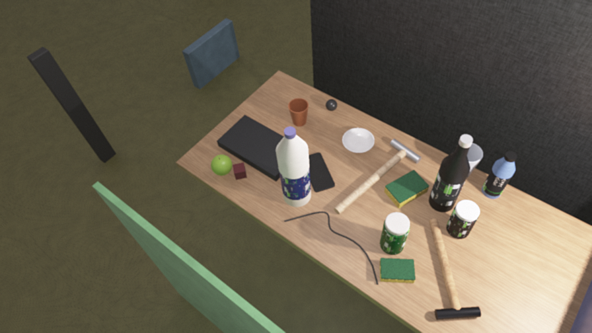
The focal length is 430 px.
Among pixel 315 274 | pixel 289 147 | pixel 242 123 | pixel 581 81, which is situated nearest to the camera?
pixel 289 147

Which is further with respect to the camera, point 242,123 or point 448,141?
point 448,141

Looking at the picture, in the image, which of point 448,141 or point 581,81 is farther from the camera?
point 448,141

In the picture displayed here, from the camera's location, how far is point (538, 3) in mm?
1152

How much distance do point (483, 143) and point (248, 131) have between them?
866 millimetres

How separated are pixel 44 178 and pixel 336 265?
1927 millimetres

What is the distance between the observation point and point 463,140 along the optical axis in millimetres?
1079

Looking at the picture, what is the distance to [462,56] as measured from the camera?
141.2cm

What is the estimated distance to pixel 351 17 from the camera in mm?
1601

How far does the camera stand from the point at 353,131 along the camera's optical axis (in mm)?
1490

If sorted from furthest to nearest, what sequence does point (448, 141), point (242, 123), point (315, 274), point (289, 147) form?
point (315, 274) → point (448, 141) → point (242, 123) → point (289, 147)

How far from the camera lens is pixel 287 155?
45.27 inches

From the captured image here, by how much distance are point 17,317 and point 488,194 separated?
2.034 m

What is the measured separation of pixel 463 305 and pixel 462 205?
0.262 metres

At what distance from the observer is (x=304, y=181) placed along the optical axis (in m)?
1.250

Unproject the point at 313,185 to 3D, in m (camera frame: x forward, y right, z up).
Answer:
(1.378, 0.056, -0.060)

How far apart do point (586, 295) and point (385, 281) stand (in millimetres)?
512

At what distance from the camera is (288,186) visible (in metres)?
1.259

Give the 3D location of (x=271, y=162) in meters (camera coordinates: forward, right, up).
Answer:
(1.413, -0.079, 0.014)

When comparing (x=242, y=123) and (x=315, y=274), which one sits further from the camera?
(x=315, y=274)

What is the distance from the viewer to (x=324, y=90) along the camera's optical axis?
2008 millimetres

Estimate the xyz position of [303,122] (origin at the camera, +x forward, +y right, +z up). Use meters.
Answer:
(1.522, 0.027, 0.154)

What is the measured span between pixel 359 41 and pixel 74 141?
181.8 centimetres
